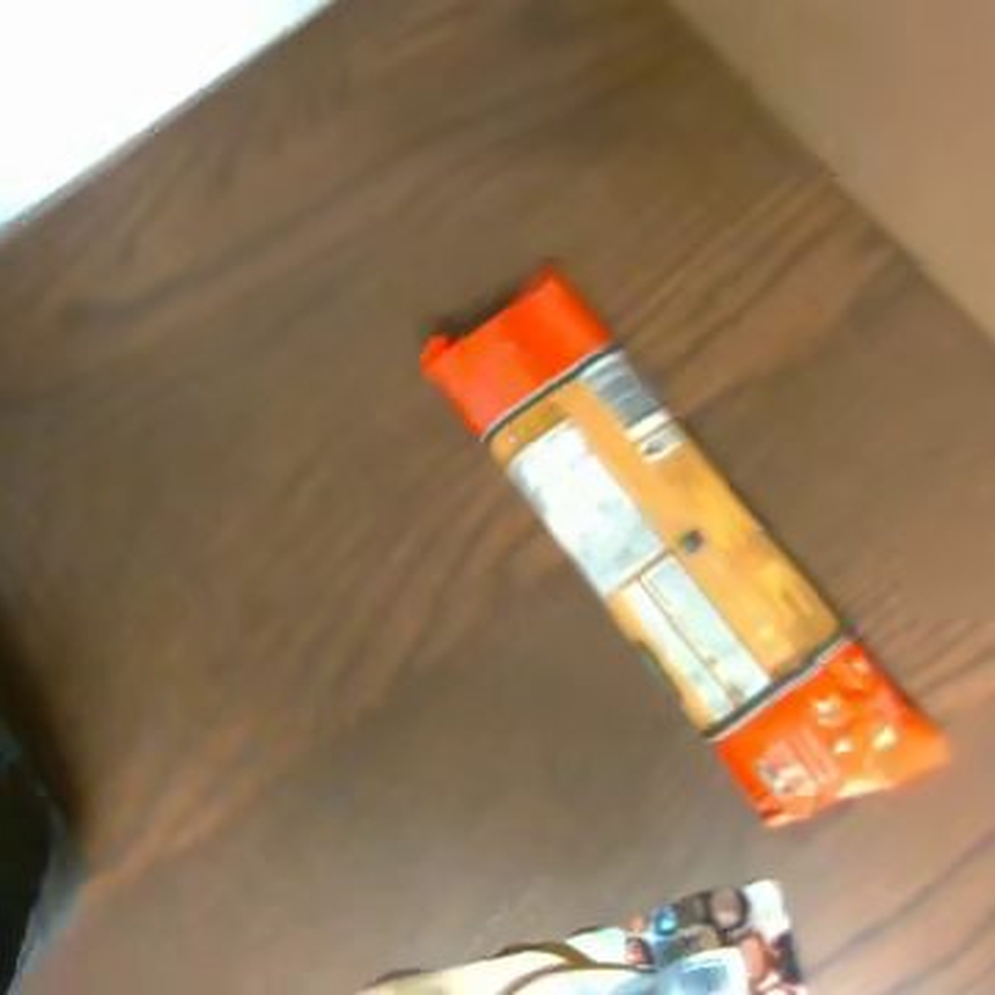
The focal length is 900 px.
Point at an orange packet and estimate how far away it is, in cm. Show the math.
Pixel: (819, 736)
Edges: (479, 326), (865, 792)
Size in pixels = sqrt((865 - 479)^2 + (792 - 326)^2) = 605 px
True size: about 29.0 cm
Depth = focal length * true size / size in pixels = 900 * 29.0 / 605 = 43.1 cm
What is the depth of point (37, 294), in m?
0.51
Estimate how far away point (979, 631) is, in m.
0.44
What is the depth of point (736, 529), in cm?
43.0
